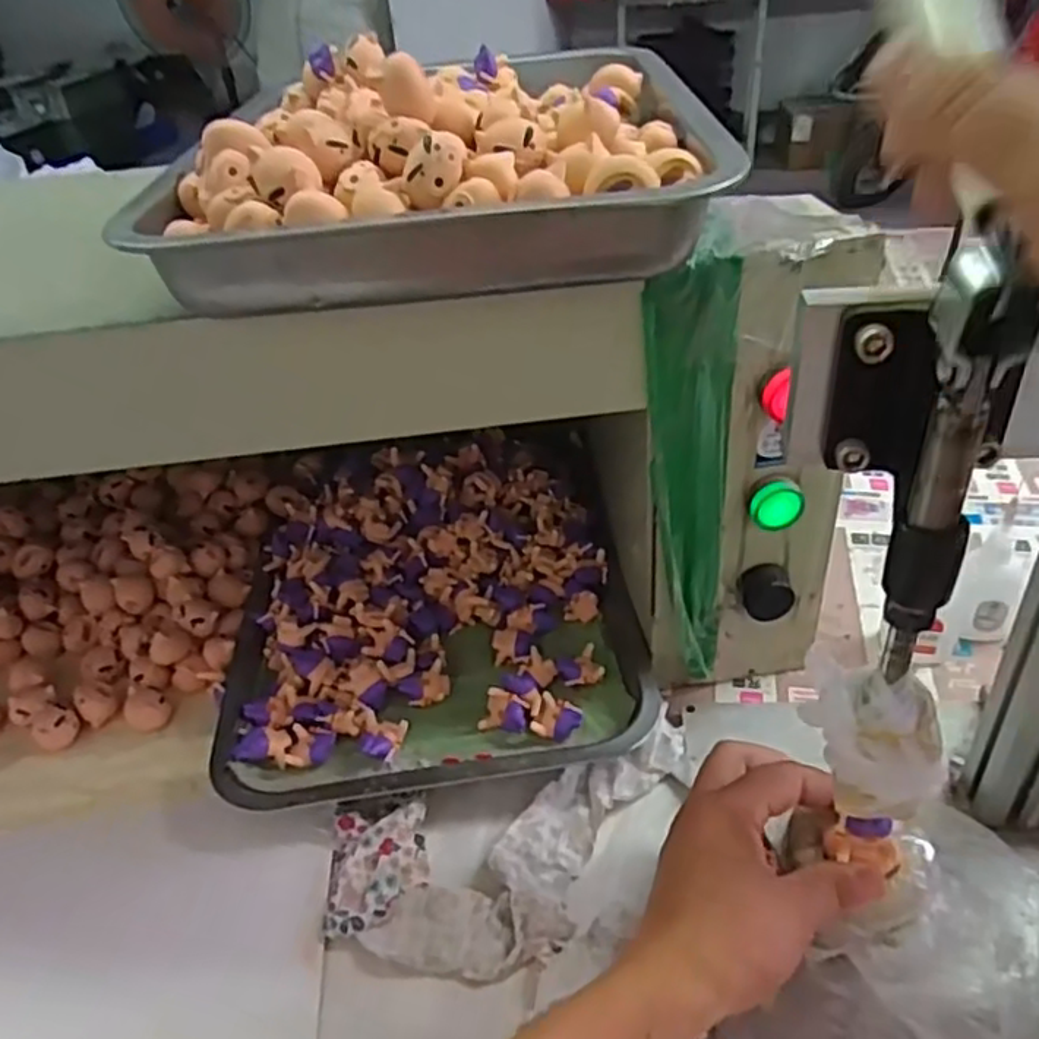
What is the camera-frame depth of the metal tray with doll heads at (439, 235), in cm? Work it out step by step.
Edge pixels: (103, 227), (751, 162)
Real size across the view ≈ 28.7 cm
Size in the image = √((751 − 103)² + (227 − 162)²) = 651 px
Focal length ≈ 840 px
Depth = focal length × real size ÷ size in the image = 840 × 28.7 ÷ 651 = 37.0 cm
